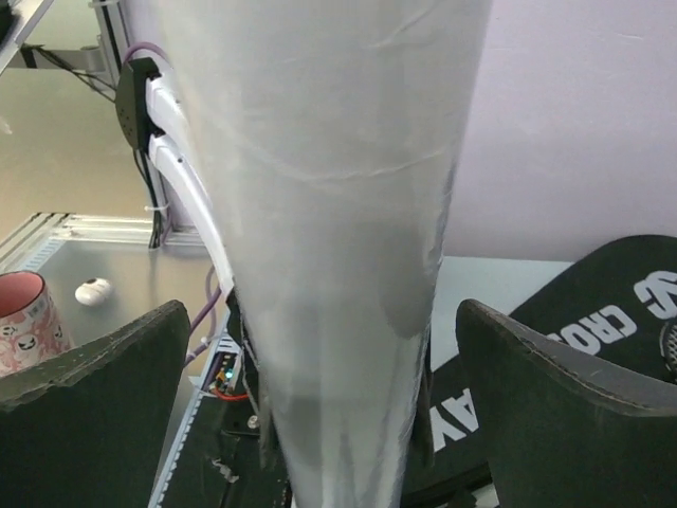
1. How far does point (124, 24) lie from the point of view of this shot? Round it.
Point (124, 24) sits about 62 cm away.
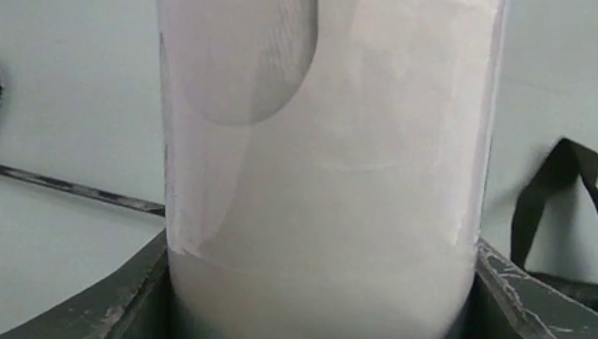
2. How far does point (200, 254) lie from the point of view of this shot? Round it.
Point (200, 254) sits about 9 cm away.
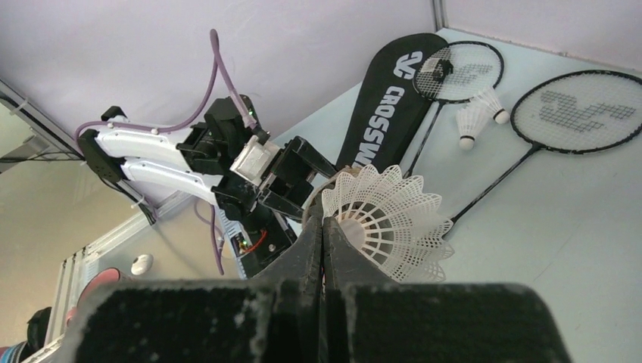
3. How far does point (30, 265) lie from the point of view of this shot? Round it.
Point (30, 265) sits about 113 cm away.
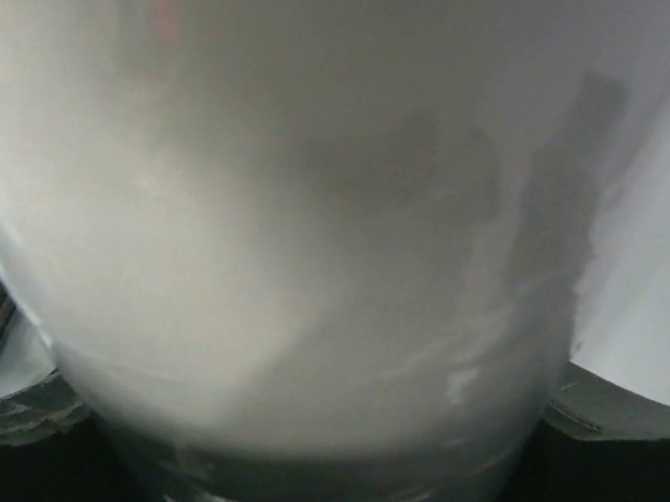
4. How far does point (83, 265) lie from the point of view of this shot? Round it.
Point (83, 265) sits about 5 cm away.
